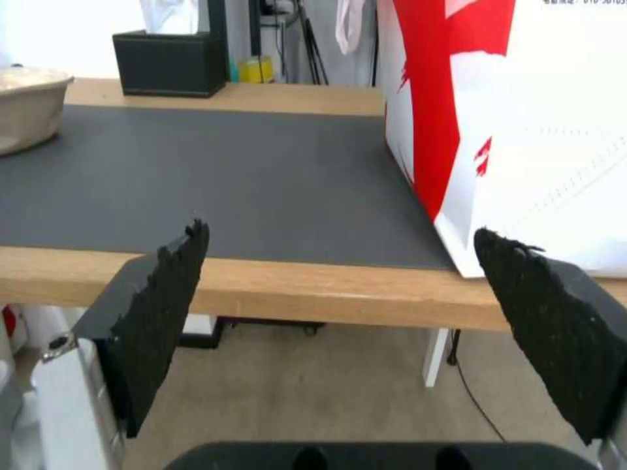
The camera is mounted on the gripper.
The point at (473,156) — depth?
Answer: 22.1 centimeters
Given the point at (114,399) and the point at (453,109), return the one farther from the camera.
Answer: the point at (453,109)
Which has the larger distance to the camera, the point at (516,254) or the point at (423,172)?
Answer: the point at (423,172)
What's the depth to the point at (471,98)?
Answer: 21.3 centimeters
